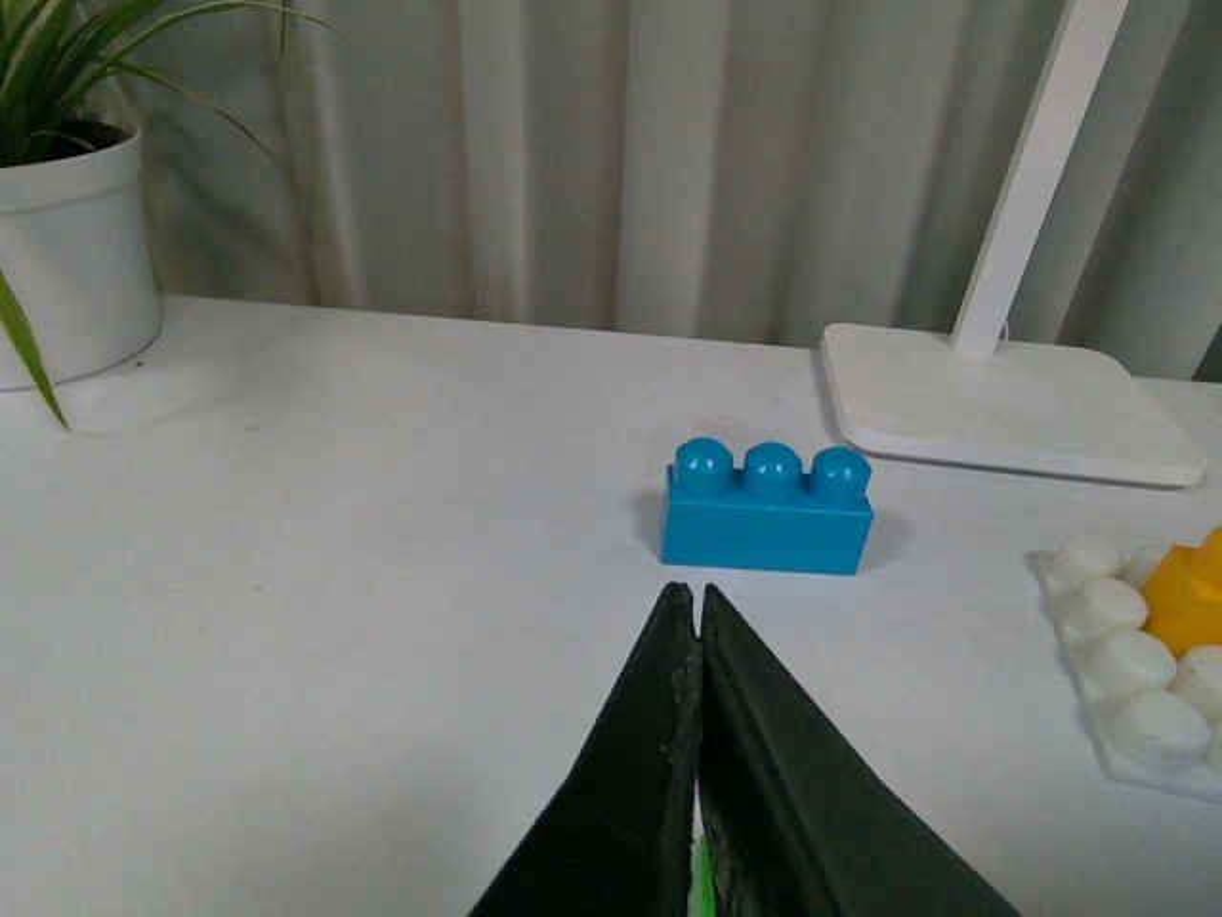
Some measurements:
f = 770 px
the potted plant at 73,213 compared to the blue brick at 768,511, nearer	The blue brick.
